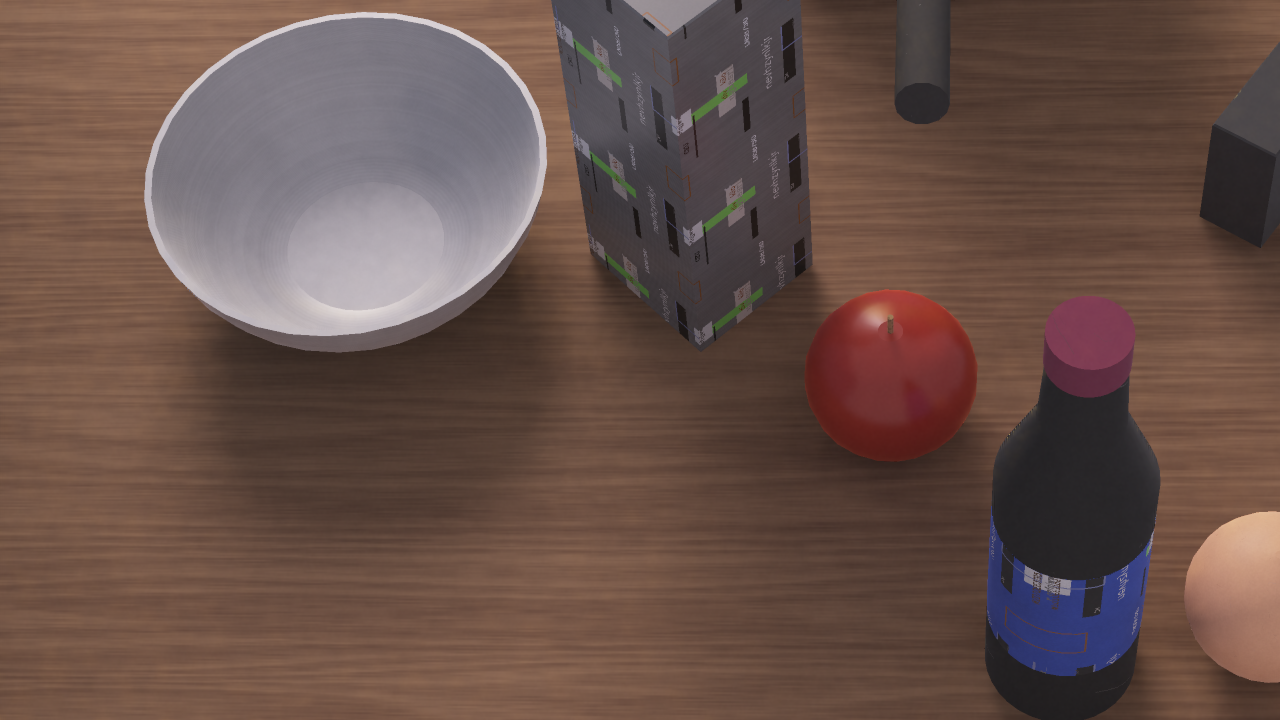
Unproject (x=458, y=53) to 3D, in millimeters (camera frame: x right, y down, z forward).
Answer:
(-81, -137, 1292)

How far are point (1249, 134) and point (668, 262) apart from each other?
0.819 ft

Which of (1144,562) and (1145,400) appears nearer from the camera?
(1144,562)

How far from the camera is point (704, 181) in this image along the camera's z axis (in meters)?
1.165

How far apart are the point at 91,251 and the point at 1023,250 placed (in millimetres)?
419

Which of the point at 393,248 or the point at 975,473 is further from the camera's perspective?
the point at 393,248

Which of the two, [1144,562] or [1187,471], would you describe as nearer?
[1144,562]

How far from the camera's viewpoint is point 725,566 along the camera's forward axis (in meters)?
1.196

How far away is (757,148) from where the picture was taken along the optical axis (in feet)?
3.865

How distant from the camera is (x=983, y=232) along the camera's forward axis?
128.0cm

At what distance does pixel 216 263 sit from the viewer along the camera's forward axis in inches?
50.20

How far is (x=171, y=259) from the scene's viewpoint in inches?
48.39

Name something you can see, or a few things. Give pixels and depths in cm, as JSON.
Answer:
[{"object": "bowl", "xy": [347, 180], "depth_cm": 131.7}]

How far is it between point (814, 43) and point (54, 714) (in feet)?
1.520

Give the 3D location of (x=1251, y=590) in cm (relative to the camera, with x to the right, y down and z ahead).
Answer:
(23.2, 8.8, 110.1)

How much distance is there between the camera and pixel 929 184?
1.296 metres

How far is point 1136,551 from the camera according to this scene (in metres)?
1.049

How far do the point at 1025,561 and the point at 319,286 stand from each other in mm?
381
